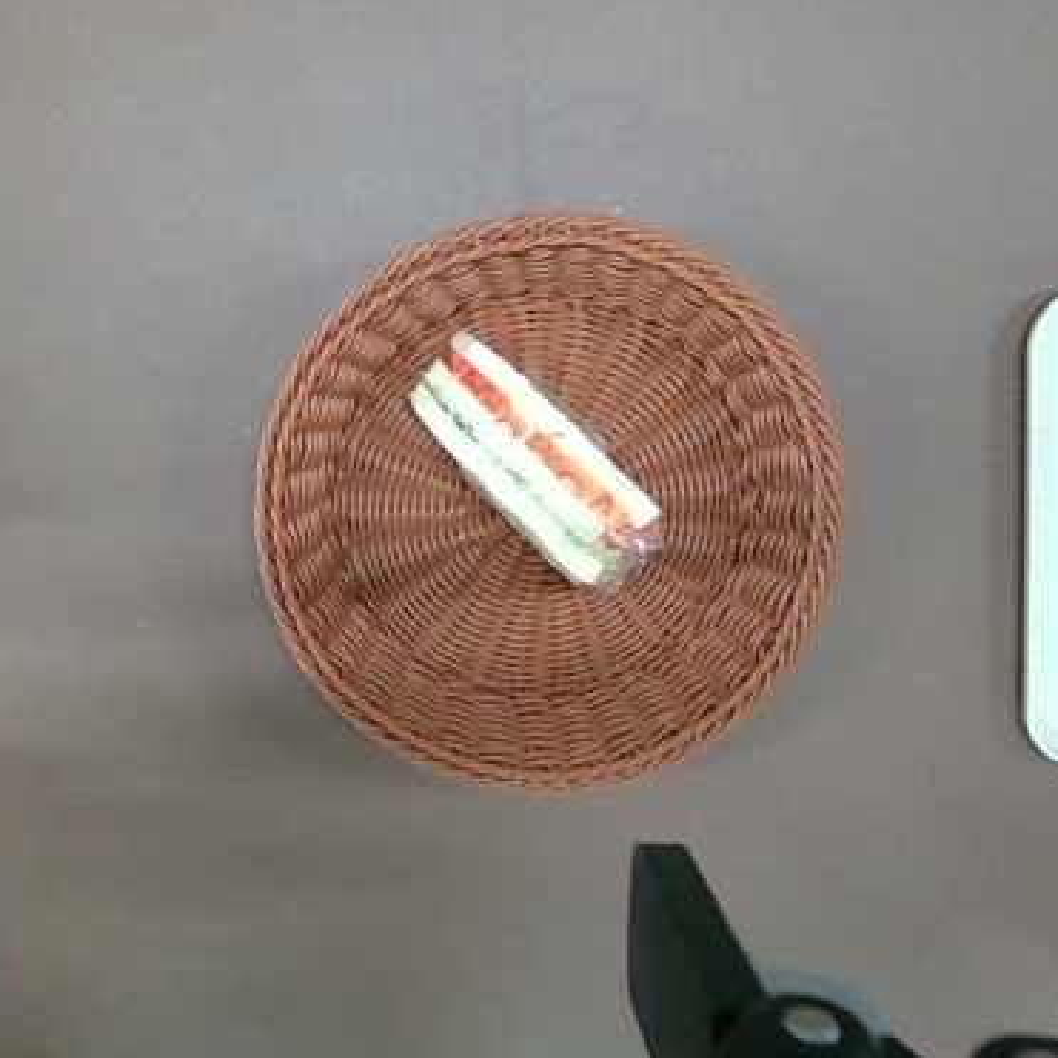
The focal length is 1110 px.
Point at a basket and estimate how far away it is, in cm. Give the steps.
Location: (417, 665)
Edges: (255, 501), (842, 501)
Span in pixels = 842 - 255 = 587 px
Actual span ≈ 29.0 cm
Depth = focal length · actual span / span in pixels = 1110 · 29.0 / 587 = 54.8 cm
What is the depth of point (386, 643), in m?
0.601
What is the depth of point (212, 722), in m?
0.630
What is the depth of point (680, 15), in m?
0.564
